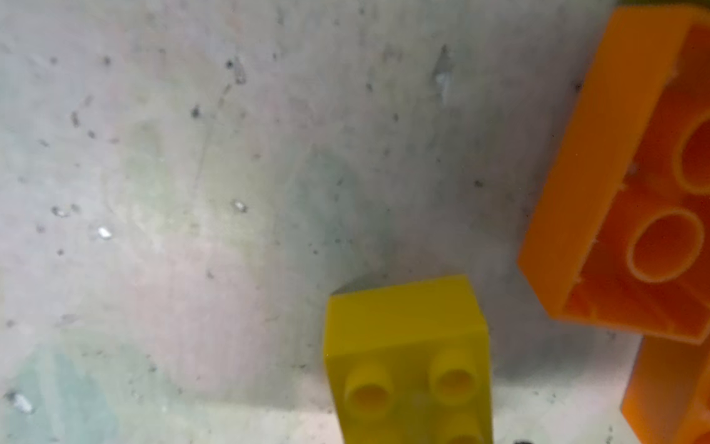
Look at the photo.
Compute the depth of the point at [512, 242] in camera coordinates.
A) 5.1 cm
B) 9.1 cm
B
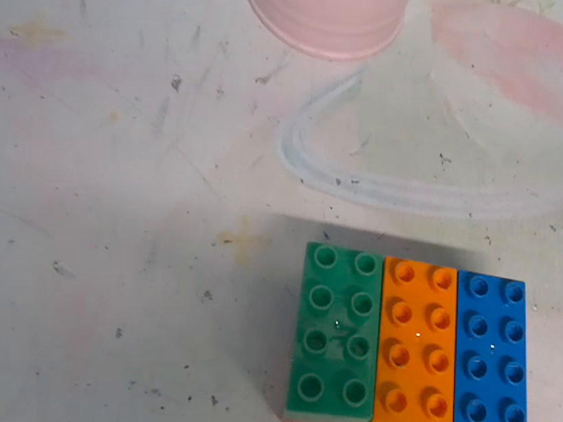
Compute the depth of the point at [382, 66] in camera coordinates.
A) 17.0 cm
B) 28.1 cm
B
